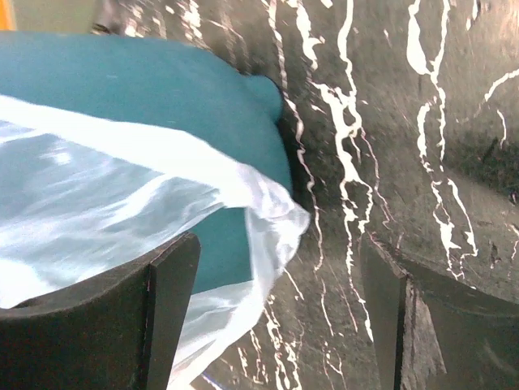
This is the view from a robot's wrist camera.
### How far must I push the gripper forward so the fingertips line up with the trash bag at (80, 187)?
0.5 inches

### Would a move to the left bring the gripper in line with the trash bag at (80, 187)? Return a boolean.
True

